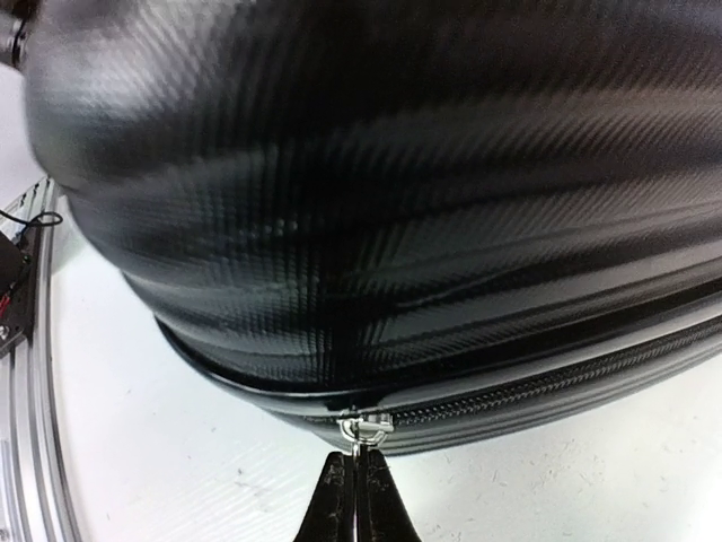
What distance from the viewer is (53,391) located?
9.89 inches

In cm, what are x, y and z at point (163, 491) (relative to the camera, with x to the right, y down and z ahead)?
(-11.8, 13.6, 19.4)

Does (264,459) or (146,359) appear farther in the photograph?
(146,359)

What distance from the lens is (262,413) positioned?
8.54 inches

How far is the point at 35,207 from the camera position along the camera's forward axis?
0.430 metres

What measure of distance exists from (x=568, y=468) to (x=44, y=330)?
0.431 metres

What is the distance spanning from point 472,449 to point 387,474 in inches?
4.98

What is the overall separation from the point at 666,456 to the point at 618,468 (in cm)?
3.2

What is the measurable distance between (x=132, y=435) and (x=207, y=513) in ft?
0.264

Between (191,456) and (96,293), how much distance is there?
0.651 ft

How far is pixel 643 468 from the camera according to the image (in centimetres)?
15.1

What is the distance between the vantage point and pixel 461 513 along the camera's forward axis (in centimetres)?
16.4

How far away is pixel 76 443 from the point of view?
0.221 metres

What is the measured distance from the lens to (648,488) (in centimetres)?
14.3

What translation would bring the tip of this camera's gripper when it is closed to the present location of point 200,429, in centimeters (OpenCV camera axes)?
(-9.6, 4.7, 12.3)

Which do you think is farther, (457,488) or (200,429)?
(200,429)

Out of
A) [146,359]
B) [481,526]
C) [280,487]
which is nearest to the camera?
[481,526]

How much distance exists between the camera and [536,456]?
6.79 inches

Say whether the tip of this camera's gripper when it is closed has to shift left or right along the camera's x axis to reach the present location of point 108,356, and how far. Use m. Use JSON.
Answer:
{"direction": "left", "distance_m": 0.196}

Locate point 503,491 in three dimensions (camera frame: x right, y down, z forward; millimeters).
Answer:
(77, 112, 166)

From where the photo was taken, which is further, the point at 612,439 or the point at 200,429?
the point at 200,429

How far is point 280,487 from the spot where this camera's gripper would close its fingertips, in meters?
0.123

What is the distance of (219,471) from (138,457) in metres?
0.065

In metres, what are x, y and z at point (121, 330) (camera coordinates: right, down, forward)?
(-0.189, 0.047, 0.276)

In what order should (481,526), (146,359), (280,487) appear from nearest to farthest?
(481,526)
(280,487)
(146,359)

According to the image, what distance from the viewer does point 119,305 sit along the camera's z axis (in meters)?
0.294

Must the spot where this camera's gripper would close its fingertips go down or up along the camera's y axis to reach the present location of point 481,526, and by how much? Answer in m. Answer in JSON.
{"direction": "down", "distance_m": 0.076}
